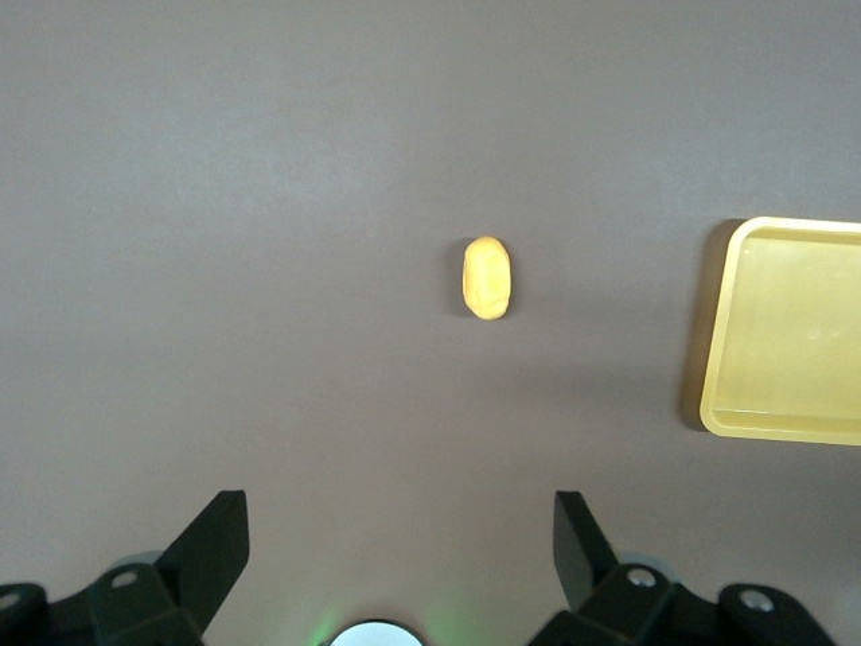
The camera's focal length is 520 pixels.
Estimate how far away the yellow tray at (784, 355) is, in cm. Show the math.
Actual size ≈ 26.3 cm
Edge pixels: (779, 439), (795, 219)
Size in pixels = √((795 - 779)² + (439 - 219)²) = 221 px
Distance = focal length × actual size / size in pixels = 520 × 26.3 / 221 = 61.9 cm
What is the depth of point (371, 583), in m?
0.700
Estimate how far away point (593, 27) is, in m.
0.565
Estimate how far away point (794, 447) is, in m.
0.647
